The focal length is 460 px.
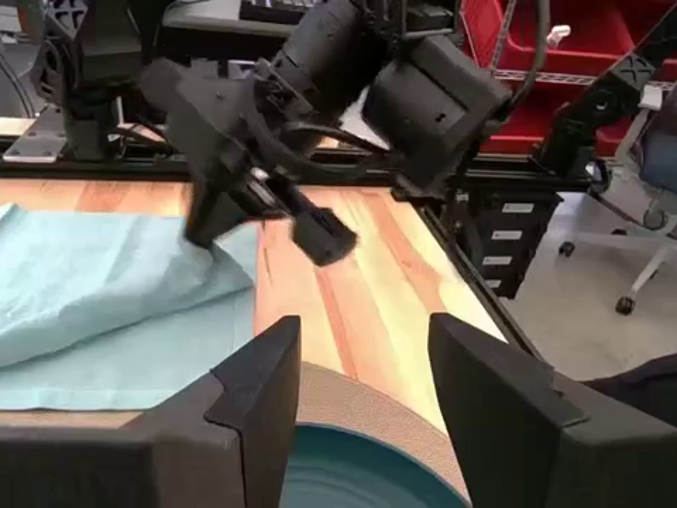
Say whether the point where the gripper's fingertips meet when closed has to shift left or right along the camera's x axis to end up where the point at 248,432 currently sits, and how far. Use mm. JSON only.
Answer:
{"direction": "left", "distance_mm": 19}

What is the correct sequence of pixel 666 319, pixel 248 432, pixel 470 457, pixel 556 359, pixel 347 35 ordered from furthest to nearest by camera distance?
pixel 666 319
pixel 556 359
pixel 347 35
pixel 470 457
pixel 248 432

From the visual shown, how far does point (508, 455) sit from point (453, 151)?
203 millimetres

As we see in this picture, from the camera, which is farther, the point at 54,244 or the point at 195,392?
the point at 54,244

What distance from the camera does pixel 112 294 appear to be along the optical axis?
12.86 inches

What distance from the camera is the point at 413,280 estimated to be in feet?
1.396

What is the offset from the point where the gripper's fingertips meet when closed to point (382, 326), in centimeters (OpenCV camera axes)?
(2.8, 3.8, 25.5)

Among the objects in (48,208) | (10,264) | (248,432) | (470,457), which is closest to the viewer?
(248,432)

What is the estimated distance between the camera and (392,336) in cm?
35.7

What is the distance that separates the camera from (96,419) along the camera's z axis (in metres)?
0.260

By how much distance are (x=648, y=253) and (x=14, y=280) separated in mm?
2514

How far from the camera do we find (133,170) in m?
0.499

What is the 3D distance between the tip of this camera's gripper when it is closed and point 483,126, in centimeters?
18.2

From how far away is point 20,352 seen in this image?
0.936ft

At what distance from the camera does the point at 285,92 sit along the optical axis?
27.3 centimetres

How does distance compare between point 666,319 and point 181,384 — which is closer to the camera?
point 181,384

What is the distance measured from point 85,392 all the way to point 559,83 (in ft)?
6.400

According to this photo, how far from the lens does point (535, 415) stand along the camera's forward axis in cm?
6.3

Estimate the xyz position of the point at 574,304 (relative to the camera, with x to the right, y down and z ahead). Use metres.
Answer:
(0.918, 0.195, 1.792)

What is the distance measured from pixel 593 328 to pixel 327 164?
151.4 centimetres

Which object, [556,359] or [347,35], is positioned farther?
[556,359]

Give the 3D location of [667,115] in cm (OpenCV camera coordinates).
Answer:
(127.9, -54.0, 179.9)

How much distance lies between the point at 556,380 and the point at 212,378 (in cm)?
5.4

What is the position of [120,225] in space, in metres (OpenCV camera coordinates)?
(-0.208, -0.028, 0.428)

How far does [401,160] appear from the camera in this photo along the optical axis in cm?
26.7

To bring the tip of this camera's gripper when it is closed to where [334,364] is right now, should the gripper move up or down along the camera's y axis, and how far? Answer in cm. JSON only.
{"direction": "down", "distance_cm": 5.8}

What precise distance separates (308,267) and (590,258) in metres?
2.041
